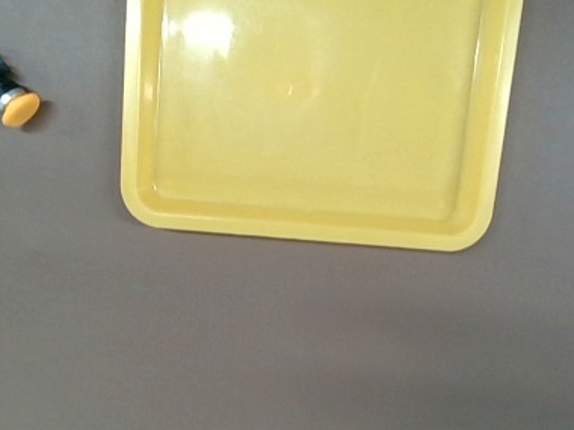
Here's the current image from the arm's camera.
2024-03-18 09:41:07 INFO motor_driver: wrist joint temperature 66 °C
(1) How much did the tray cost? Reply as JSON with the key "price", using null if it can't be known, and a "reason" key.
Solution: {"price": null, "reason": "The photo doesn't show what the tray cost."}
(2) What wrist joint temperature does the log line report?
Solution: The log line reports a wrist joint temperature of 66 °C.
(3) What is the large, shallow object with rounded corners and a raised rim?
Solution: It is a tray.
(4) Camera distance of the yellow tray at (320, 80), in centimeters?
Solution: 53.7 centimeters
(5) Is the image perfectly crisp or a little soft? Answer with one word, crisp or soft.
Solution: Soft
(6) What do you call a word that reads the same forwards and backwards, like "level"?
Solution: A word like that is called a palindrome.
